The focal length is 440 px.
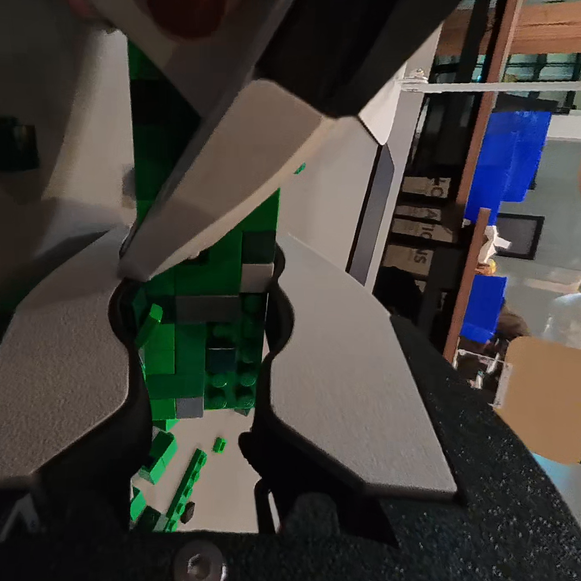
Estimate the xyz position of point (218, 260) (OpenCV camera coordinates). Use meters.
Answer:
(-0.018, -0.007, 0.101)

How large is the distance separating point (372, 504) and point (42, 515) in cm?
4.7

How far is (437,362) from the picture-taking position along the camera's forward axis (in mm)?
90

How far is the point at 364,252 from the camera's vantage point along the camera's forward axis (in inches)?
19.48

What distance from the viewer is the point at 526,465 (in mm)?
75

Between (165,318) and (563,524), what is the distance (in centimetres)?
7.9

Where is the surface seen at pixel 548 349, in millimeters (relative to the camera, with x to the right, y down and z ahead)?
(758, 171, 1558)

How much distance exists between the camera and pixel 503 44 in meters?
1.63

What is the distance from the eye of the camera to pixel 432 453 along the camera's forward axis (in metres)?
0.07

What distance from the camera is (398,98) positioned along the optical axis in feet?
1.54

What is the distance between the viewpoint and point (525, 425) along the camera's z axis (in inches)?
61.45

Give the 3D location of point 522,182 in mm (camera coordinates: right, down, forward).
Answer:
(838, -423, 1861)

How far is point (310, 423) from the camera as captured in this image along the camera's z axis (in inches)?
2.89

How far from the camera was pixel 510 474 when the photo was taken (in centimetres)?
7.3
